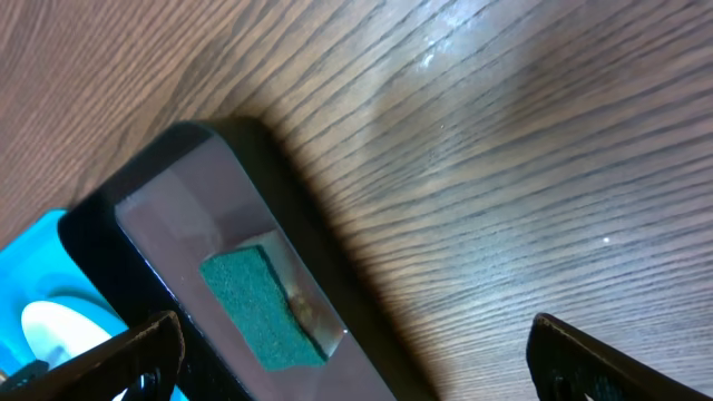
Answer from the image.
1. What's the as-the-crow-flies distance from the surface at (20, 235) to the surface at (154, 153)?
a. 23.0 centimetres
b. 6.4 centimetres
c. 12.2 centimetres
a.
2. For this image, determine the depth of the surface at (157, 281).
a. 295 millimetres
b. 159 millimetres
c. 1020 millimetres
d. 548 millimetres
a.
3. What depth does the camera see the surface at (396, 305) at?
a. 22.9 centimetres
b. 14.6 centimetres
a.
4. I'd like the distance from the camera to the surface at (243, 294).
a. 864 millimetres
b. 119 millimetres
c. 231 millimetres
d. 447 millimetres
c.
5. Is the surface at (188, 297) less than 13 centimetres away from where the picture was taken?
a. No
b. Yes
a.
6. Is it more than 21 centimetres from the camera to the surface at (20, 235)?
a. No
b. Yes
b.
